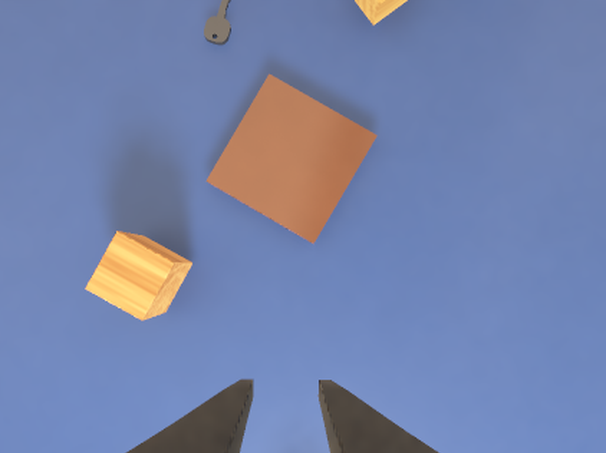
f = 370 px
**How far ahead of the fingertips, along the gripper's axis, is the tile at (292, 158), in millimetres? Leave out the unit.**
118

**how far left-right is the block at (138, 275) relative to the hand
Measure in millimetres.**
left 98

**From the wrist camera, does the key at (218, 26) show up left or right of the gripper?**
left

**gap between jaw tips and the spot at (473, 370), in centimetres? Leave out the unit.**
18.9

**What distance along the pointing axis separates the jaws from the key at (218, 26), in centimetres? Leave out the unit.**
12.6

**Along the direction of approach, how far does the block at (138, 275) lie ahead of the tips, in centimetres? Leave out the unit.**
8.6

